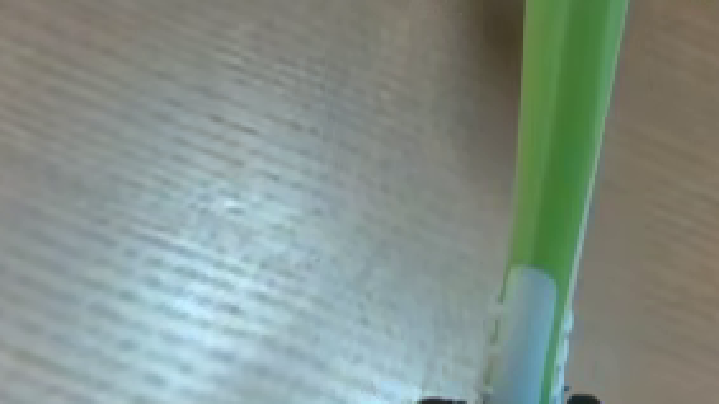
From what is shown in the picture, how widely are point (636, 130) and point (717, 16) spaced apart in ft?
0.118

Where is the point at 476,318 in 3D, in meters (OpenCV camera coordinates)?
(0.032, 0.031, 0.224)

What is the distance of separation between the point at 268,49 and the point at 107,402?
105 millimetres

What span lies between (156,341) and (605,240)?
12.3 centimetres

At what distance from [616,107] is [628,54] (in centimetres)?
1.4

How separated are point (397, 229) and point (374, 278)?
1.5 centimetres

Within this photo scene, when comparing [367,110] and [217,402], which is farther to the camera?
[217,402]

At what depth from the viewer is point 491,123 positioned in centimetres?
21.0

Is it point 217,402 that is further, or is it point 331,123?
point 217,402

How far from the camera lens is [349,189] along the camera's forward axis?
0.217 m

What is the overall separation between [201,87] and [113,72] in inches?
0.86

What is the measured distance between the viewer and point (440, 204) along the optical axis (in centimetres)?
21.6

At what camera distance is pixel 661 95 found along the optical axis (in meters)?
0.204

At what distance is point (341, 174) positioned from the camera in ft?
0.709

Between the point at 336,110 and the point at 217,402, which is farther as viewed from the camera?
the point at 217,402

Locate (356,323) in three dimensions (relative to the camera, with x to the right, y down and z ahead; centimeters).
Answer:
(0.0, 3.2, 22.7)

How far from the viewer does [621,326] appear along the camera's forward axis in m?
0.222

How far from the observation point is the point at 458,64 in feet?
0.677

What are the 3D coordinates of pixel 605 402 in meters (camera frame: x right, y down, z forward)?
(0.070, 0.057, 0.228)

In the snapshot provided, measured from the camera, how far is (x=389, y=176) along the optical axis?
215mm

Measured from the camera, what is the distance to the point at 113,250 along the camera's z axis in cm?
22.6
